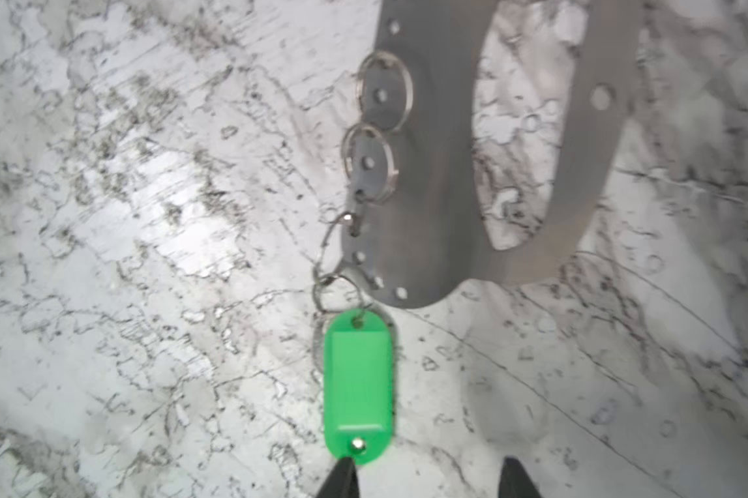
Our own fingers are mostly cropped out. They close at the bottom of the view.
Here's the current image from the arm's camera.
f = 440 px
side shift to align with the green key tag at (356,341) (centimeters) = 2.3 to the left
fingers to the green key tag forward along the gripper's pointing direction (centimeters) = 5.1
